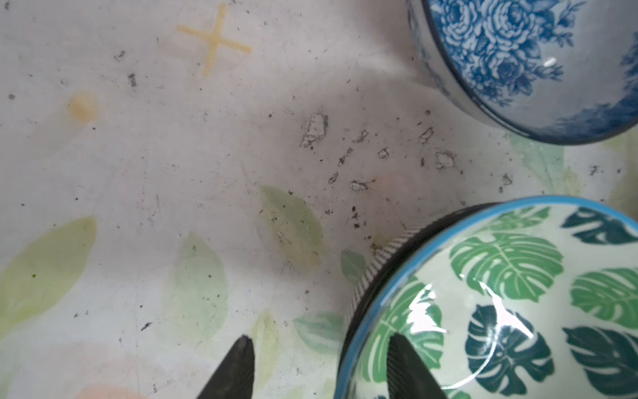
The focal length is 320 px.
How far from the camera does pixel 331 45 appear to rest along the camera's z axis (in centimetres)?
15.0

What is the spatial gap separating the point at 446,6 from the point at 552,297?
5.10 inches

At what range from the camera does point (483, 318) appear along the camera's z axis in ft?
0.480

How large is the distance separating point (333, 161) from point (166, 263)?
0.090 metres

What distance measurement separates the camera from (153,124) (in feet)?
0.468

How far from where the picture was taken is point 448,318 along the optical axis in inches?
5.71

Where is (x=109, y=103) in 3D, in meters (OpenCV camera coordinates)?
(-0.093, -0.040, 0.139)

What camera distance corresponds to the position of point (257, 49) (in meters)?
0.146

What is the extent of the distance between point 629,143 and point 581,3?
0.286 feet

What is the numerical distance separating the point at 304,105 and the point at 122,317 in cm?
12.4

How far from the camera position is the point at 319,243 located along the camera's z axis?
0.522 ft

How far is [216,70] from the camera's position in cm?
14.4

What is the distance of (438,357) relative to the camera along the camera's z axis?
147 mm

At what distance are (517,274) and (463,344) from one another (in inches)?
1.51

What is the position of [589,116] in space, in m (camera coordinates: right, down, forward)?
(0.107, -0.031, 0.123)

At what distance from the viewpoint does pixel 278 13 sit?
14.5 centimetres

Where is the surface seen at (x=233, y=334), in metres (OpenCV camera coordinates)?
(-0.041, 0.060, 0.157)

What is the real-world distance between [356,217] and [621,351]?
0.110 metres
